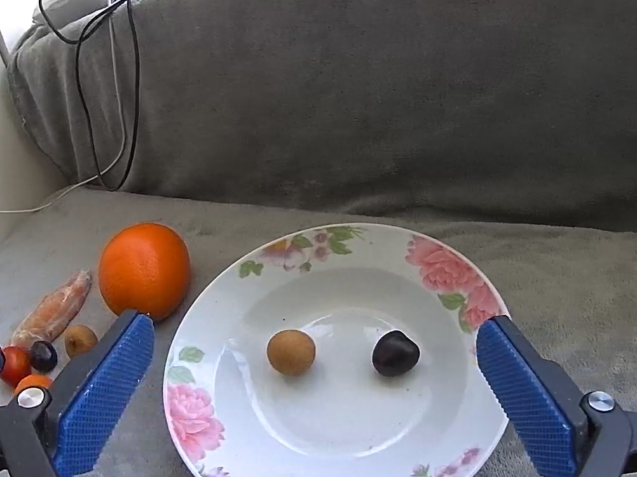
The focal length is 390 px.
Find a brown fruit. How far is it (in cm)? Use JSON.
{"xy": [290, 349], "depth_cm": 19.1}
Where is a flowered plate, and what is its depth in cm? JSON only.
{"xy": [340, 447], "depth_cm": 16.3}
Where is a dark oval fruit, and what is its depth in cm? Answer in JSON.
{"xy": [397, 352], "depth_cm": 18.2}
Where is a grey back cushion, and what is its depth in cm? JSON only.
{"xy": [470, 74], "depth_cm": 22.0}
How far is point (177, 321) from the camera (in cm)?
24.9
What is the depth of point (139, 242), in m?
0.236
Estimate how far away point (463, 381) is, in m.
0.164
